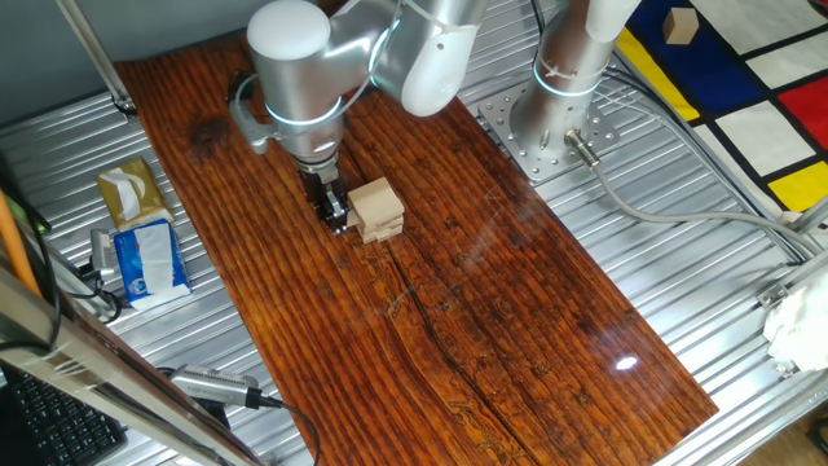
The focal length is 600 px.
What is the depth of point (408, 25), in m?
0.691
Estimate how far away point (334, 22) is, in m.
0.691
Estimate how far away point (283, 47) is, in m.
0.663
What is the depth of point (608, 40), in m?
0.973
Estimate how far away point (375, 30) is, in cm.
71.2
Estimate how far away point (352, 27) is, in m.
0.701
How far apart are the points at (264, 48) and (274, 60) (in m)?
0.017
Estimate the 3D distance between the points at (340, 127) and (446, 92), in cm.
17.3
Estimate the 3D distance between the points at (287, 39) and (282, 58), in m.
0.029
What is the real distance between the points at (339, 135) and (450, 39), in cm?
22.9
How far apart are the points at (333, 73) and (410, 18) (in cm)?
11.5
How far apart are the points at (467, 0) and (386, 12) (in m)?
0.115
